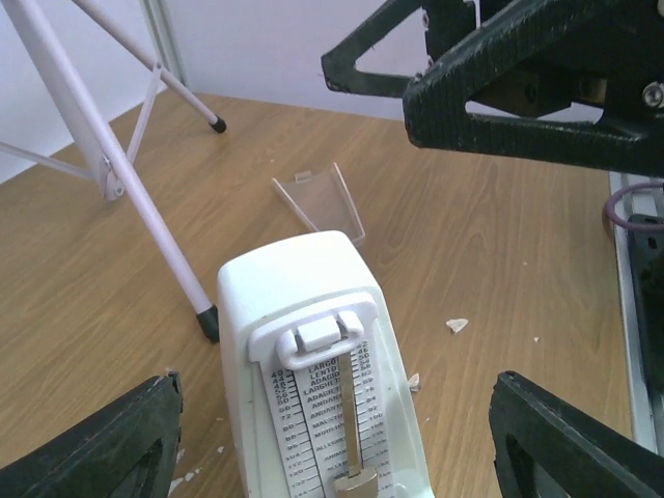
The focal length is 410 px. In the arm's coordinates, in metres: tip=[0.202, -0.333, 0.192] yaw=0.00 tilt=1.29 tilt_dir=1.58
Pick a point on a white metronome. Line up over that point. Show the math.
White metronome: pixel (324, 420)
Going straight down, the gripper lands at: (339, 469)
Offset right in the image ~ -0.004 m
Offset up in the image ~ 0.007 m
Image right, in the arm's axes = (cos(yaw), sin(yaw)) = (cos(0.00), sin(0.00)) = (1.000, 0.000)
Image up, in the arm's axes = (-sin(yaw), cos(yaw)) = (0.000, 1.000)
Move = offset right * image right + offset up * image up = -0.004 * (1.000, 0.000) + 0.007 * (0.000, 1.000) = (-0.004, 0.007) m
Goal = tip + move = (0.202, -0.333) + (-0.004, 0.007) = (0.198, -0.326) m
Length of the move = sqrt((-0.004)**2 + 0.007**2) = 0.008 m
Lined up before the move (within 0.02 m)? 0.008 < 0.02, so yes
